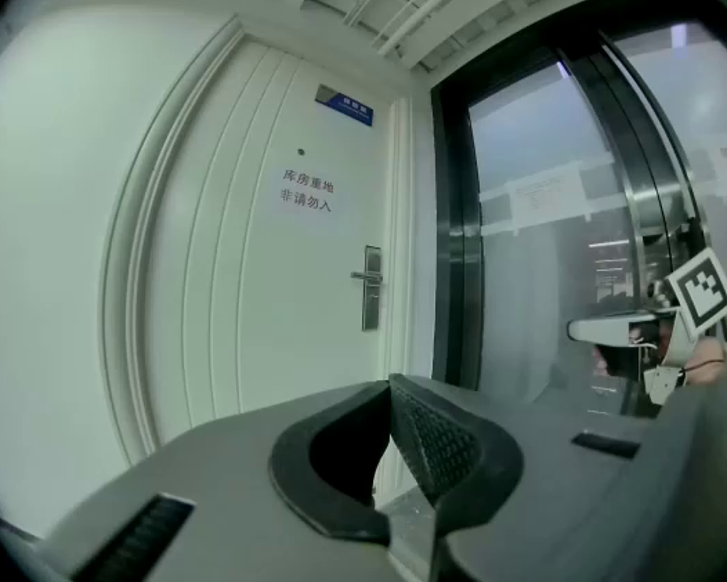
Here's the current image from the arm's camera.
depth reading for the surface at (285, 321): 26.0 inches
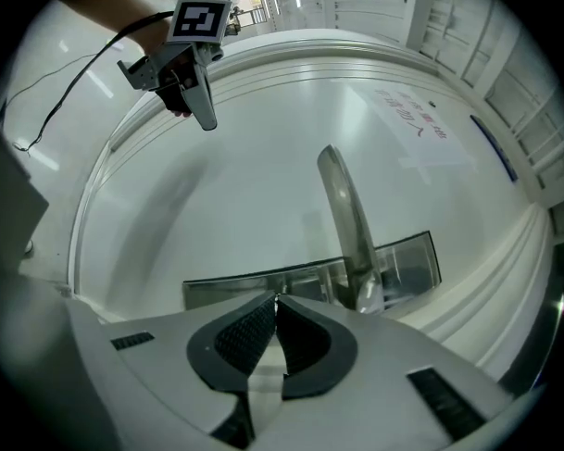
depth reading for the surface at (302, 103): 9.1 inches
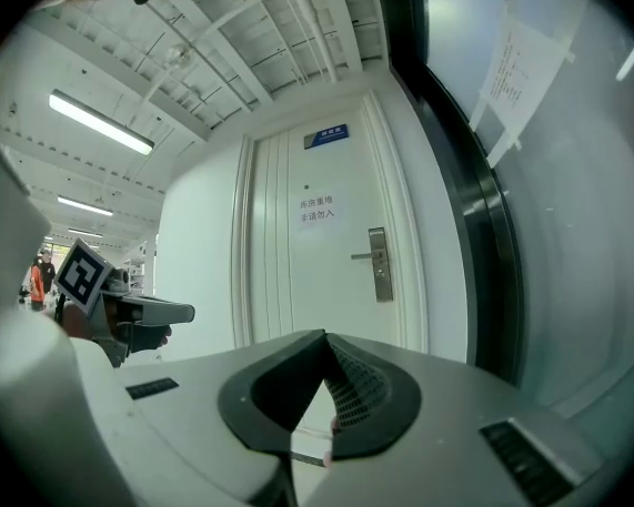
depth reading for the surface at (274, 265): 36.5 inches
